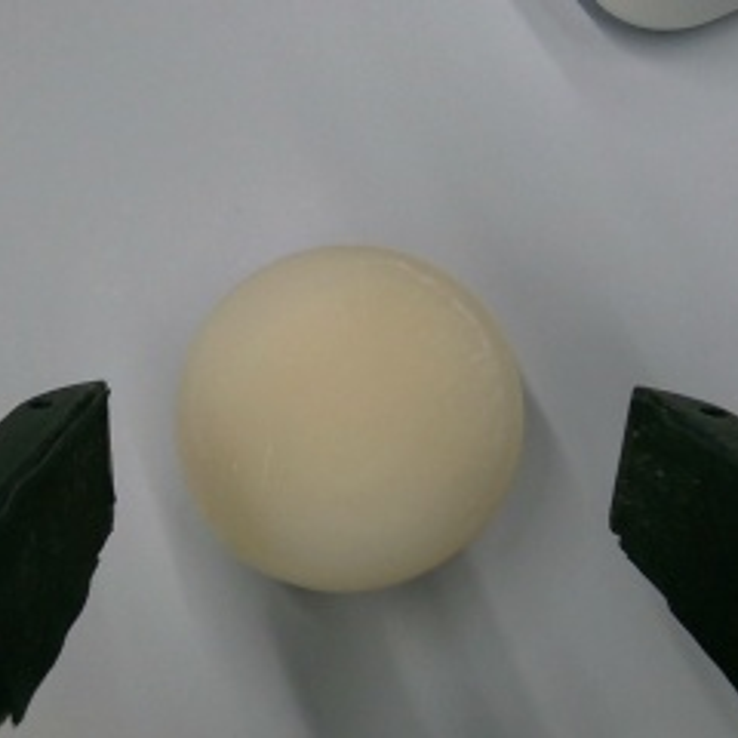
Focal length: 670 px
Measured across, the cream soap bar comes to 62 mm.
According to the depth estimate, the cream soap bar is 114 mm from the camera.
